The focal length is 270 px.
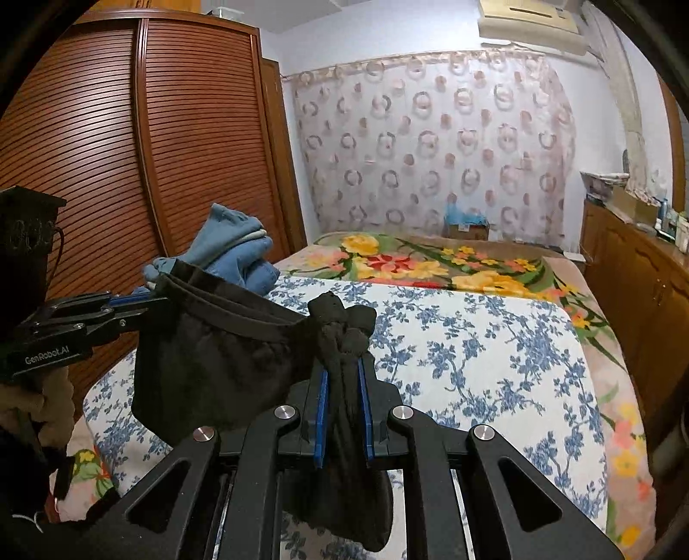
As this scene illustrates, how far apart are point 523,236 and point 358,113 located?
1609mm

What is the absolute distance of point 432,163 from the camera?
5.801ft

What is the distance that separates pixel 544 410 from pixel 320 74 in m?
2.555

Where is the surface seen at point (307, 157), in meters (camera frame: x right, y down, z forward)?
(-0.304, -1.256, 2.187)

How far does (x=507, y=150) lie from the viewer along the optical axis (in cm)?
144.8

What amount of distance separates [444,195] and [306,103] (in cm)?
143.9

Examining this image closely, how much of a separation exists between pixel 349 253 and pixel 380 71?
5.175ft

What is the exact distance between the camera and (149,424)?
0.543 ft

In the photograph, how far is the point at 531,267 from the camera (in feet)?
3.293

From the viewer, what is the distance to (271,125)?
1193 mm

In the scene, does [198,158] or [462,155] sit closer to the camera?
[198,158]

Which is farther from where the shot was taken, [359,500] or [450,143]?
[450,143]

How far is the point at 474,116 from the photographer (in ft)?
4.721

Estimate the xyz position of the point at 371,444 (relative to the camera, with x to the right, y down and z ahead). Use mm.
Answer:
(9, 43, 69)

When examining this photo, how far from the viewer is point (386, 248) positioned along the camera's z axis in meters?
1.336

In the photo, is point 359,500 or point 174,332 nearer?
point 359,500

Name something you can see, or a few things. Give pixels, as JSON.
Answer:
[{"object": "black pants", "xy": [210, 362]}, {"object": "wooden wardrobe", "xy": [107, 172]}]

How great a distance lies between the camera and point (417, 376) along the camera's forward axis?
0.957 feet
